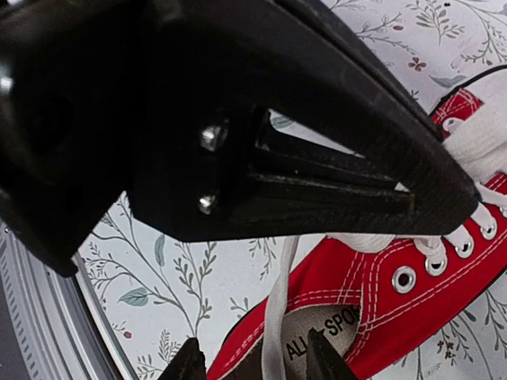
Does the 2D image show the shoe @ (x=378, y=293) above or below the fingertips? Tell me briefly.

The shoe @ (x=378, y=293) appears above the fingertips in the 2D image.

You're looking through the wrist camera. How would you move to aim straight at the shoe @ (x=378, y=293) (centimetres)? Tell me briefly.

The move is 4.4 cm to the right and 1.2 cm up.

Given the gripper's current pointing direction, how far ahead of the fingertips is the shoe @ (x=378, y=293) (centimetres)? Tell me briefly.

1.2 cm.

